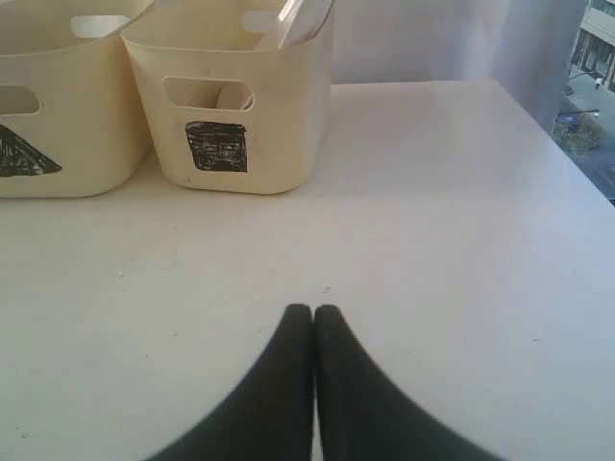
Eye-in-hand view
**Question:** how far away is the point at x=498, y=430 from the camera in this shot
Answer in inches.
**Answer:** 11 inches.

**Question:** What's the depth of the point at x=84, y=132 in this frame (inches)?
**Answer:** 17 inches.

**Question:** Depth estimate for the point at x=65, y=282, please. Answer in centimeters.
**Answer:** 38 centimeters.

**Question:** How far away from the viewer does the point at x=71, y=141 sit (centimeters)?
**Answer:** 43 centimeters.

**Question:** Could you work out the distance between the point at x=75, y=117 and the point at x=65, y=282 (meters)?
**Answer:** 0.15 meters.

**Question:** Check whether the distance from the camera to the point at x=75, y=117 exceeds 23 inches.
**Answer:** No.

